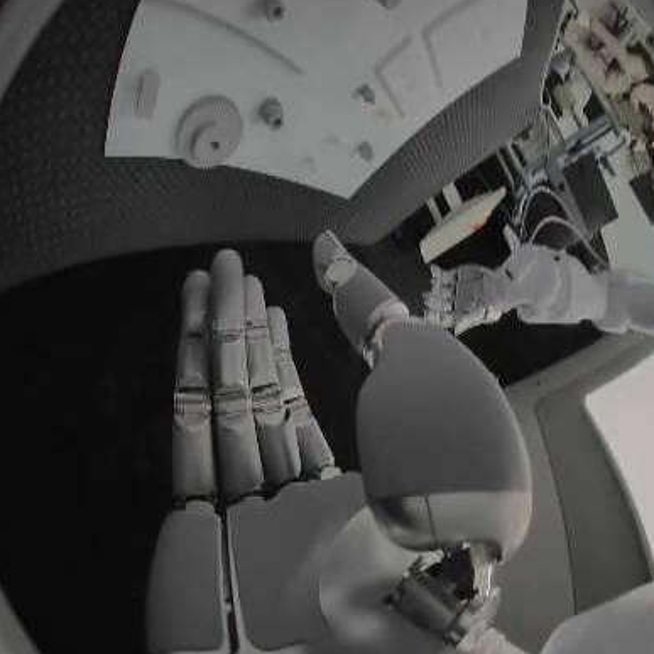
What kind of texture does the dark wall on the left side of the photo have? It is covered in a regular pattern of small dots or bumps.
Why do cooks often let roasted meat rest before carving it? Resting helps the meat hold on to its juices, so less runs out when it is cut.
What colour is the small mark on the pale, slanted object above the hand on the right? The small mark is red-orange.
I'm wondering how far the disc near column 208, row 127 is from point column 272, row 201. I need it in inches. Answer in JSON. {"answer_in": 6.3}
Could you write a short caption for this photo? A robot's open hand reaches towards a pale board with raised parts while another robotic hand appears on the right.
